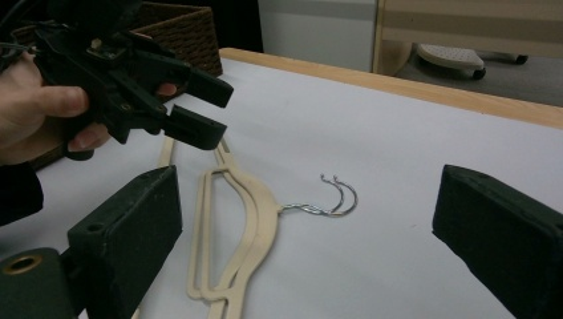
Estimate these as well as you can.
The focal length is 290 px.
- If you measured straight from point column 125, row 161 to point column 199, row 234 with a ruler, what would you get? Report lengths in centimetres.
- The straight-line distance between point column 125, row 161 and point column 199, row 234 is 17.8 centimetres.
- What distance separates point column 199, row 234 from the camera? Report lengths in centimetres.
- In camera coordinates, point column 199, row 234 has a depth of 27.4 centimetres.
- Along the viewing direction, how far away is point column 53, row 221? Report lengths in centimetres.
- The depth of point column 53, row 221 is 30.8 centimetres.
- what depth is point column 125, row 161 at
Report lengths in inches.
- In this image, the depth of point column 125, row 161 is roughly 14.9 inches.
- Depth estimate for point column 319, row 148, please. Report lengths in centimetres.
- The z-distance from the camera to point column 319, row 148 is 35.6 centimetres.
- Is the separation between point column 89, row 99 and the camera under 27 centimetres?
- Yes.
